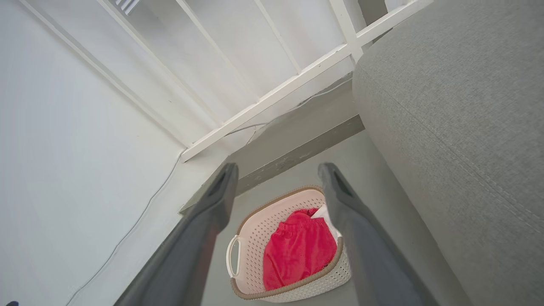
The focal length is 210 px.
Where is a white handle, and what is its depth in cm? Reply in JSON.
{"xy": [235, 239], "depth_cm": 55.3}
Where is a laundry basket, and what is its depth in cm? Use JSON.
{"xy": [257, 228], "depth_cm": 60.0}
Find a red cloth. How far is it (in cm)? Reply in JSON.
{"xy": [301, 245], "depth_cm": 49.2}
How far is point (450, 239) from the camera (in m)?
0.226
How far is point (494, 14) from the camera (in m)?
0.244
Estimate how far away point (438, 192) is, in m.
0.226
